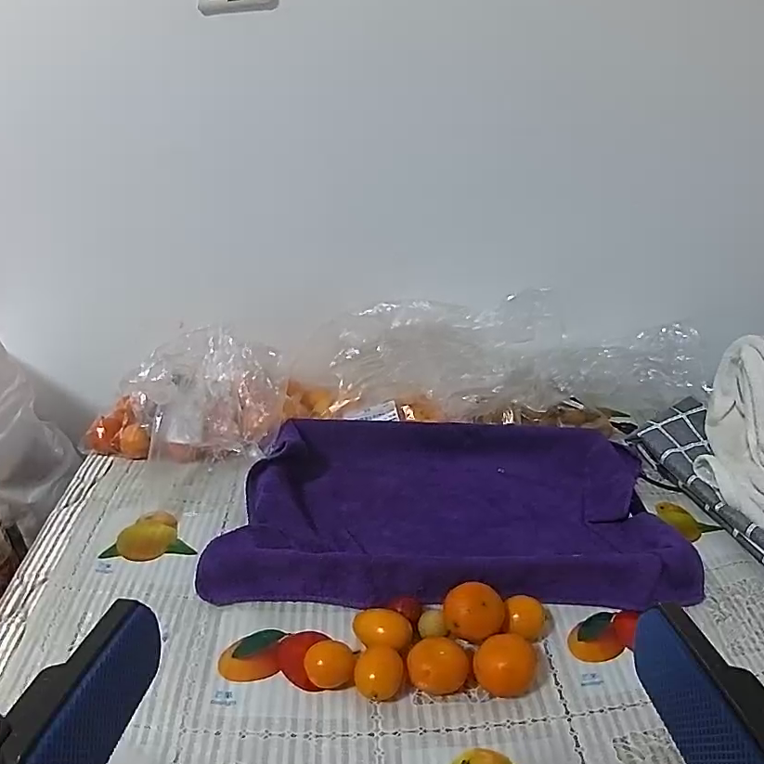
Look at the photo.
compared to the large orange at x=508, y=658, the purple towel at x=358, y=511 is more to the left in this shot.
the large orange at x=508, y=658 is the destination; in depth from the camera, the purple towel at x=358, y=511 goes closer
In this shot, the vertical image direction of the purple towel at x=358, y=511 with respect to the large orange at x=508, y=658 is up.
